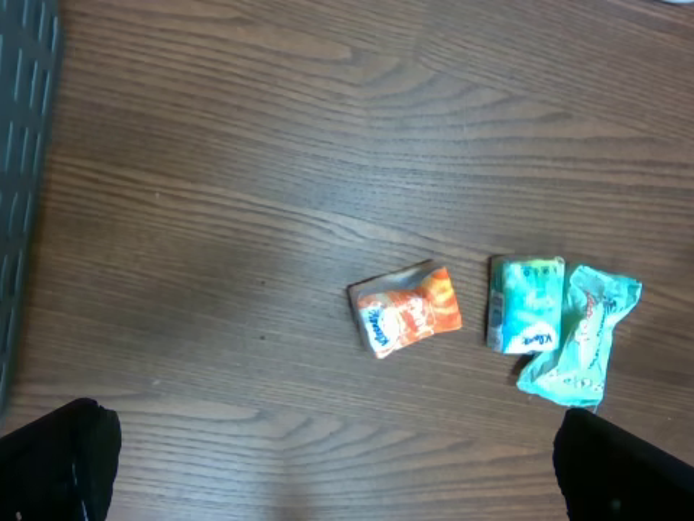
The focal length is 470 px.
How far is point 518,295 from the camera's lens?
36.3cm

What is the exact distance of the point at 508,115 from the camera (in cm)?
37.4

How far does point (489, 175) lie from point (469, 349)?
142mm

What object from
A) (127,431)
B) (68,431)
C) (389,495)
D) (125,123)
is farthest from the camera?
(389,495)

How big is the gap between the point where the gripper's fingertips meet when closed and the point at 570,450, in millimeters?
47

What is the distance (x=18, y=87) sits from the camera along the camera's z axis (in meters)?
0.240

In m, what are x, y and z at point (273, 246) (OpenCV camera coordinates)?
(-0.055, -0.010, 0.353)

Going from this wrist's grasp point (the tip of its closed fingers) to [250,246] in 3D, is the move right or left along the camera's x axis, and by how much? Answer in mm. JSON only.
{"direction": "left", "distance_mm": 68}

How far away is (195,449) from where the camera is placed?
0.362 meters

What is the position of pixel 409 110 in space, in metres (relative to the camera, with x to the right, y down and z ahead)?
(0.048, -0.114, 0.359)

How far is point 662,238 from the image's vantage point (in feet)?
1.354

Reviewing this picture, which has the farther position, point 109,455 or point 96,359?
point 96,359

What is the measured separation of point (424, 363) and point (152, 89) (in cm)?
29.3

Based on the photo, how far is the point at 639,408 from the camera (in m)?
0.429

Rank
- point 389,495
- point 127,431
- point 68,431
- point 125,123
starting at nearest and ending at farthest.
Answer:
1. point 68,431
2. point 125,123
3. point 127,431
4. point 389,495

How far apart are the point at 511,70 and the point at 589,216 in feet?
0.449

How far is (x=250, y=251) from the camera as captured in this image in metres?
0.350

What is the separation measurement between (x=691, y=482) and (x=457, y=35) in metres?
0.359

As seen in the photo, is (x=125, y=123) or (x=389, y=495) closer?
(x=125, y=123)

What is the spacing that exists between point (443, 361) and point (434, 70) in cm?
23.0

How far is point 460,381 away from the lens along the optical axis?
39.4cm

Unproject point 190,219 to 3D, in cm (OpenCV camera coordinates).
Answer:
(-11.5, -3.0, 34.0)

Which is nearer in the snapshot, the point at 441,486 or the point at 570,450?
the point at 570,450

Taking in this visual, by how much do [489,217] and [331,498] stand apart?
26.4 centimetres

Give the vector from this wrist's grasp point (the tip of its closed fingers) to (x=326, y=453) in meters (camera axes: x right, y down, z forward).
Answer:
(-0.013, 0.123, 0.286)

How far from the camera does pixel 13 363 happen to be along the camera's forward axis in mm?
326

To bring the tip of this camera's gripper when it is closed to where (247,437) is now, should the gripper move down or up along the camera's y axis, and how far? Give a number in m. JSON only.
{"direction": "down", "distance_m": 0.106}
